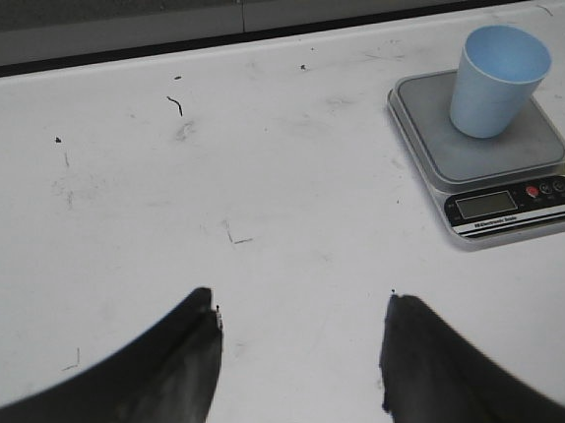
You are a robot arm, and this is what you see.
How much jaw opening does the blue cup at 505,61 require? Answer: Around 6.8 centimetres.
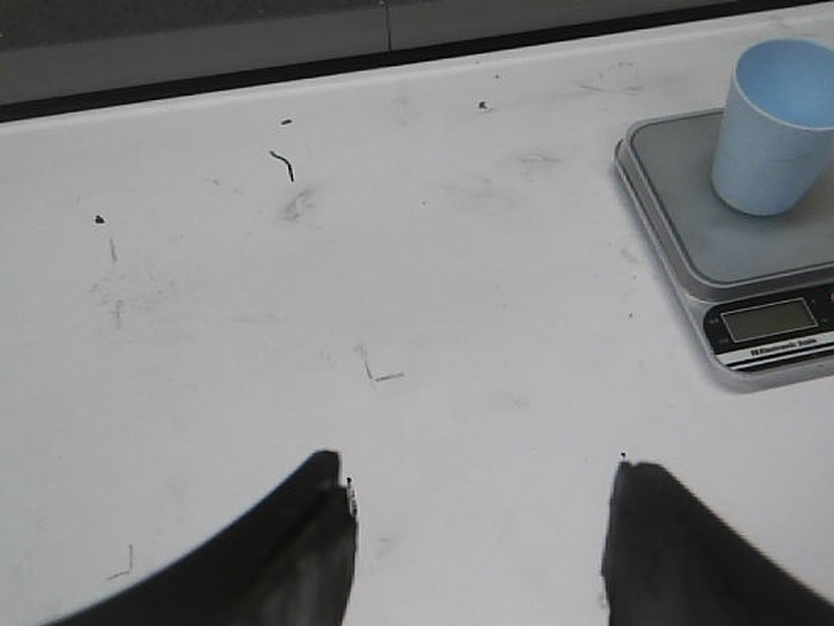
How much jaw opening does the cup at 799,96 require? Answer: Around 6.9 centimetres.
